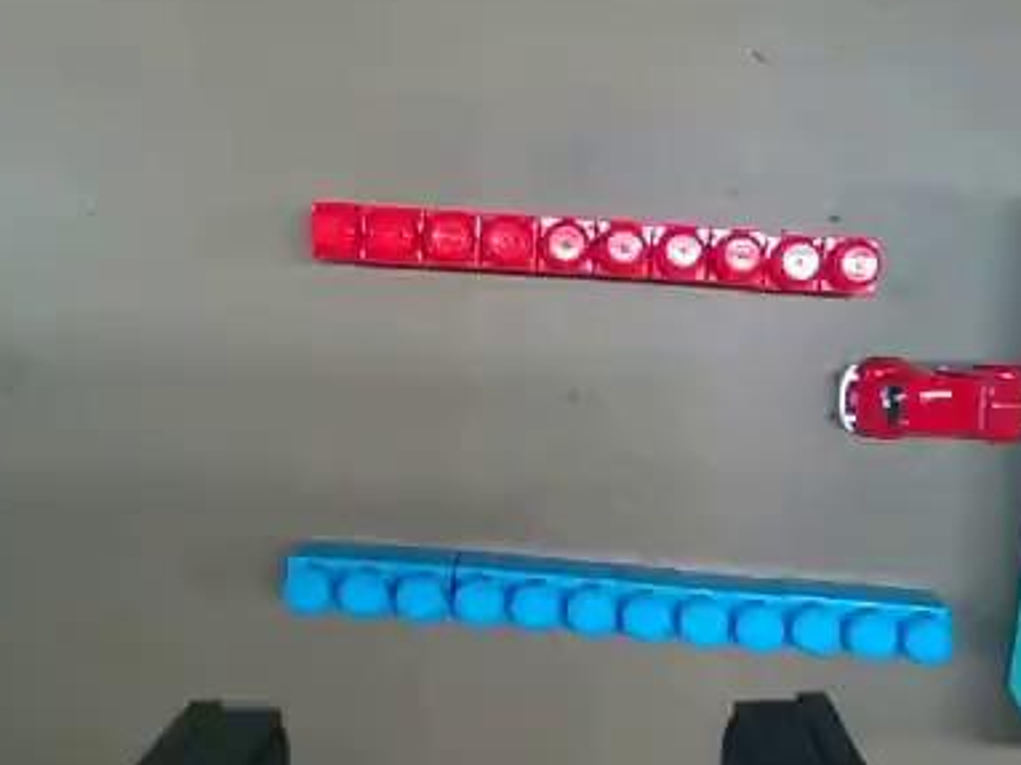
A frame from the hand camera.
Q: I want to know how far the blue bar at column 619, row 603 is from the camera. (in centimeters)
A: 55.8
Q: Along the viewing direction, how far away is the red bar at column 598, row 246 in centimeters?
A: 54.7
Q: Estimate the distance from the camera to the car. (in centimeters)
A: 58.9
